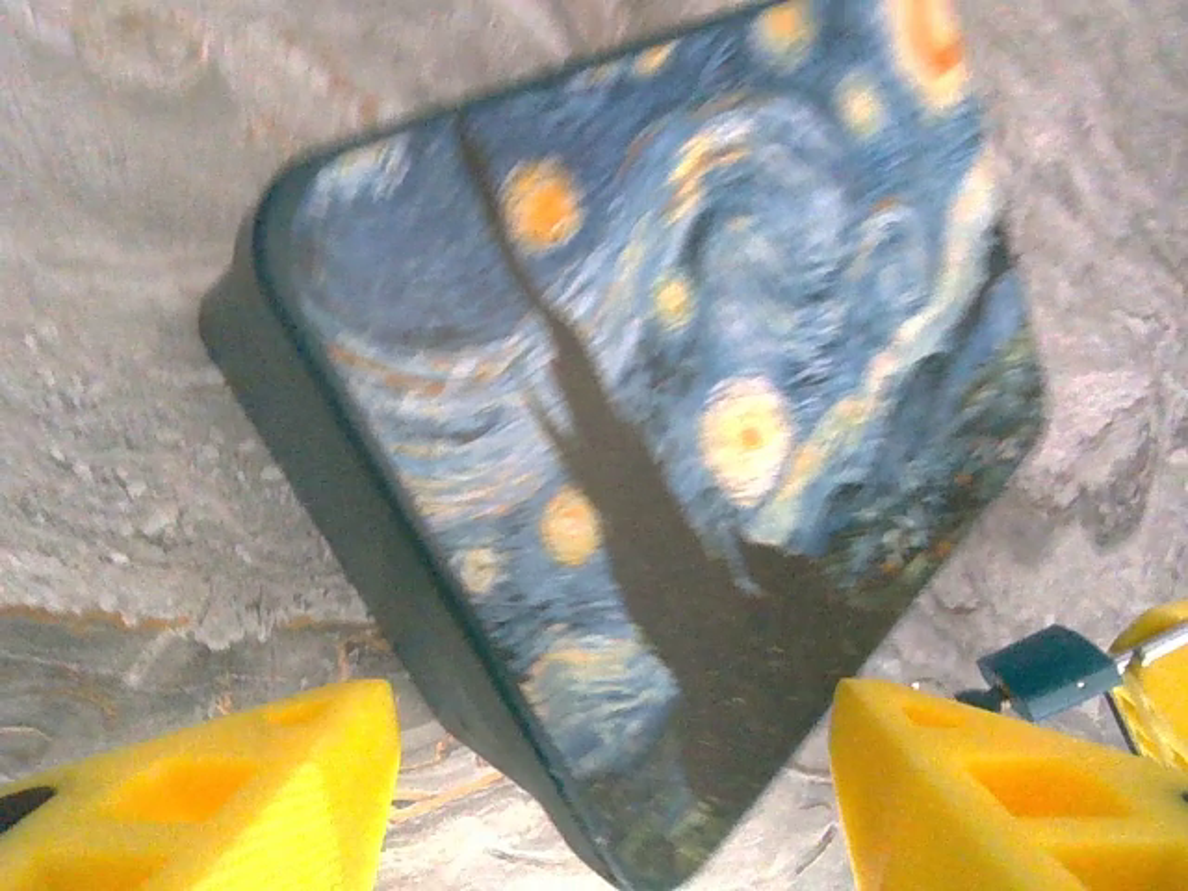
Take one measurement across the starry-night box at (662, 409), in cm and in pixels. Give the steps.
Real span: about 12.7 cm
Edge pixels: (544, 72), (785, 761)
Span in pixels = sqrt((785 - 544)^2 + (761 - 72)^2) = 730 px
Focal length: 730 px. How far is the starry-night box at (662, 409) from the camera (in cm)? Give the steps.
Distance from the camera = focal length * real span / span in pixels = 730 * 12.7 / 730 = 12.7 cm
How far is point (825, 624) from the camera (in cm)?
14.5
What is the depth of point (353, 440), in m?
0.092
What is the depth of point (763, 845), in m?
0.246
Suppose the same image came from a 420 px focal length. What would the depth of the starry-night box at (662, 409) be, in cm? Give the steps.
Distance from the camera = focal length * real span / span in pixels = 420 * 12.7 / 730 = 7.3 cm
